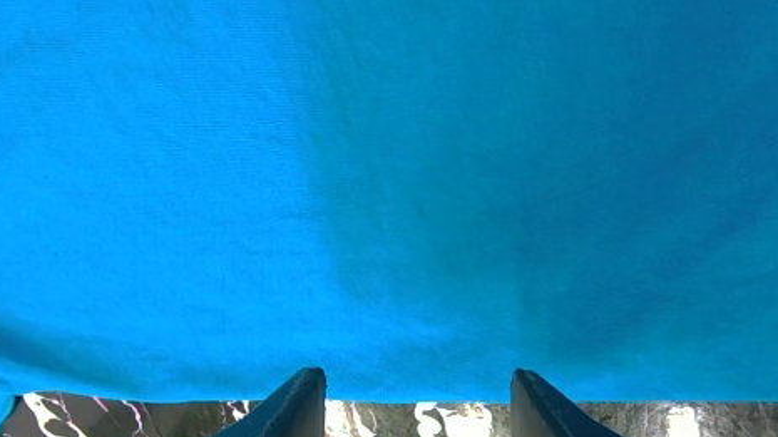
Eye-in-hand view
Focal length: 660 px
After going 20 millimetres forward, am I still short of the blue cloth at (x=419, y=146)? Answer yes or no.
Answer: yes
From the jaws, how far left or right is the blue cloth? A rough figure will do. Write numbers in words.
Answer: one millimetre to the right
